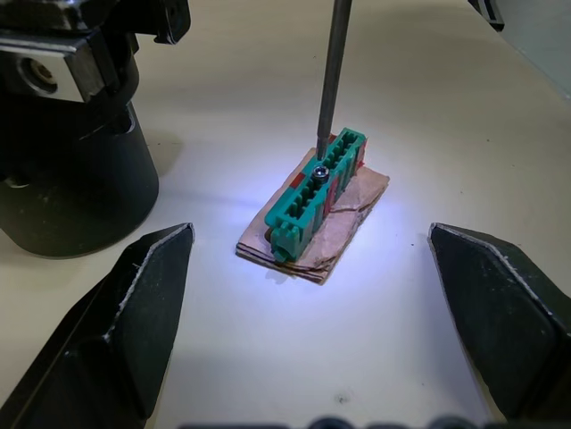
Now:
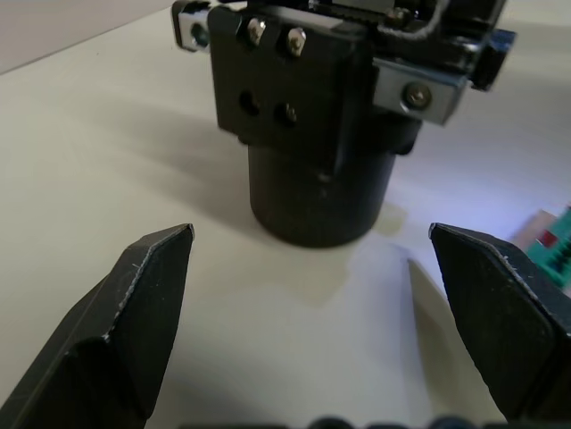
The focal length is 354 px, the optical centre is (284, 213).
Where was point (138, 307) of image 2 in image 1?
on the gripper
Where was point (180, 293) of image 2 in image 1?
on the gripper
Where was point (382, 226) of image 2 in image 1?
[157, 210]
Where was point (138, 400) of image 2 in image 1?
on the gripper
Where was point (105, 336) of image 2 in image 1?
on the gripper
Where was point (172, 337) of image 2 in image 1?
on the gripper
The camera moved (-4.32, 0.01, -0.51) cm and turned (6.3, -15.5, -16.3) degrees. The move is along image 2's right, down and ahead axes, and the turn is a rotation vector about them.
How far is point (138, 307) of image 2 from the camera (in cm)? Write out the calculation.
Same point in image 1: it moves with the camera, so can't triangulate
Depth ~ 6.5 cm
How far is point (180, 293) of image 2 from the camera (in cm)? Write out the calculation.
Same point in image 1: it moves with the camera, so can't triangulate
Depth ~ 8.7 cm
